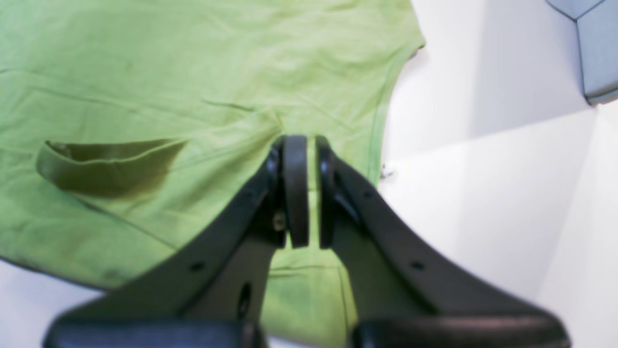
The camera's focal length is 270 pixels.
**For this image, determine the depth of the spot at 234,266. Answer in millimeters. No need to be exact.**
Roughly 64 millimeters.

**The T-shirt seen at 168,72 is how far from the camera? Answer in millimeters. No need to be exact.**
Roughly 188 millimeters.

